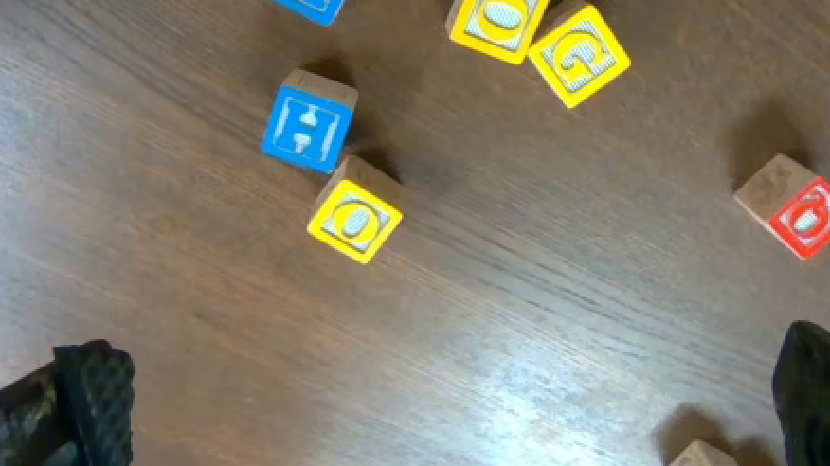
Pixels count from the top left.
left/right shift for the blue block at 309,118: Left by 0.049 metres
forward fingertip travel left to the blue block at 309,118: 0.154 metres
